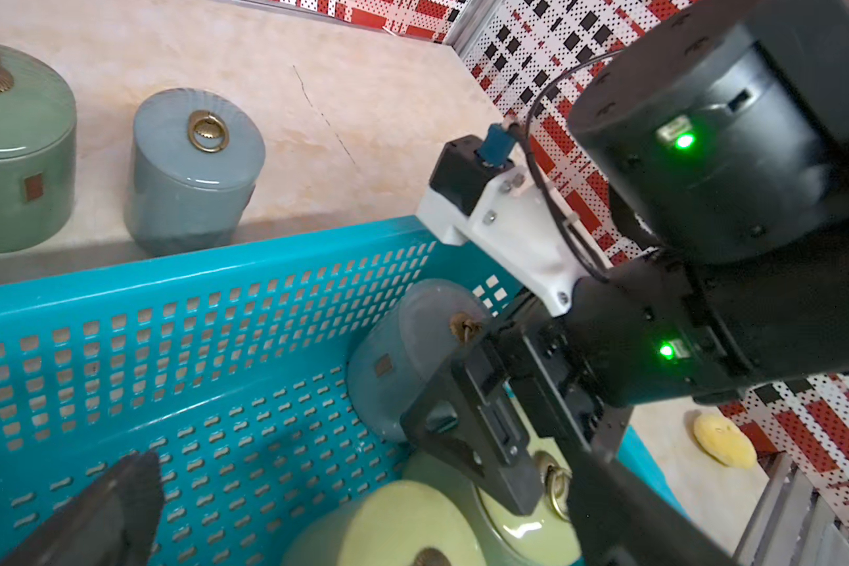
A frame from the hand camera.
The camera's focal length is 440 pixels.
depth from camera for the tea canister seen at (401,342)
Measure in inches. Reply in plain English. The depth of the tea canister seen at (401,342) is 10.2 in.
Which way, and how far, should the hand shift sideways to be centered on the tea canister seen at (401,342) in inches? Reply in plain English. Taken left-right from the claw, the tea canister seen at (401,342) is located 0.9 in right.
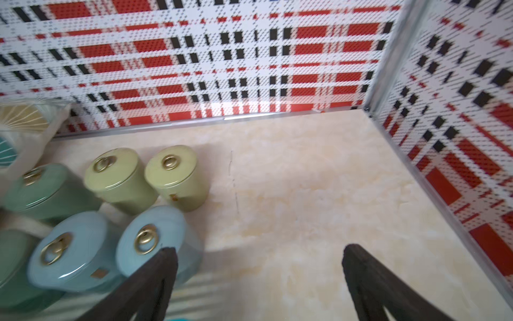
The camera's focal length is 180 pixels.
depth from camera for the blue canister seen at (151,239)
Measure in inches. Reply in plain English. The depth of the blue canister seen at (151,239) is 8.4 in.
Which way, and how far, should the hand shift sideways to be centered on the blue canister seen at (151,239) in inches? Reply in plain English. Taken left-right from the claw, the blue canister seen at (151,239) is located 5.1 in left.
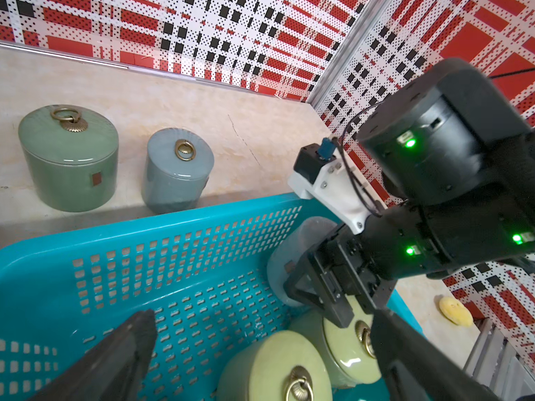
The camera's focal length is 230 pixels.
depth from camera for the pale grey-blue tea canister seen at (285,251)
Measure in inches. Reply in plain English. The depth of the pale grey-blue tea canister seen at (285,251) is 11.3 in.
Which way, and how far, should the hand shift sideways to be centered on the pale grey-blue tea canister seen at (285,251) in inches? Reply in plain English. Taken left-right from the claw, the pale grey-blue tea canister seen at (285,251) is located 1.2 in right.
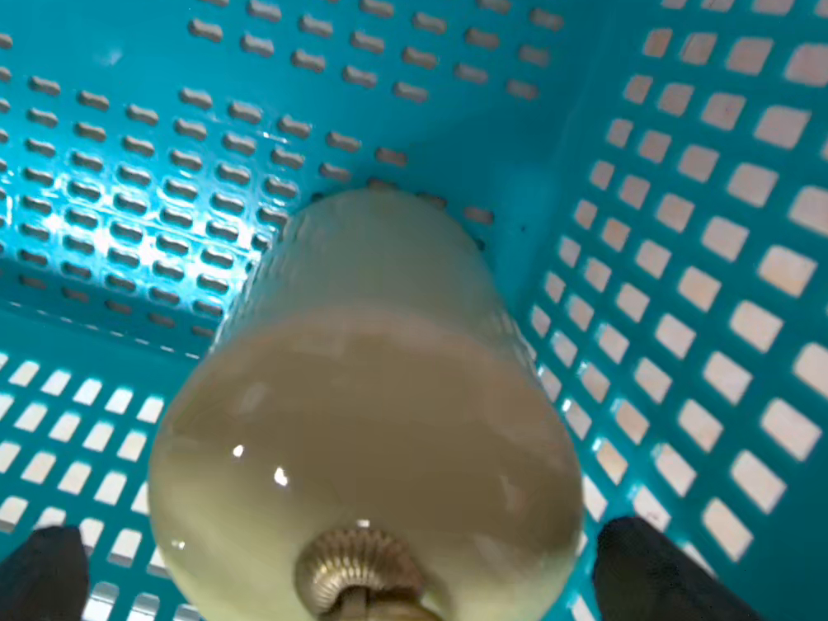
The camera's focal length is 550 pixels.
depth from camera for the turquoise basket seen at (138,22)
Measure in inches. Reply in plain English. The depth of the turquoise basket seen at (138,22) is 6.4 in.
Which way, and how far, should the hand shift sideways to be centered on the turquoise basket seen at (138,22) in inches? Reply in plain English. Taken left-right from the claw, the turquoise basket seen at (138,22) is located 2.3 in left.
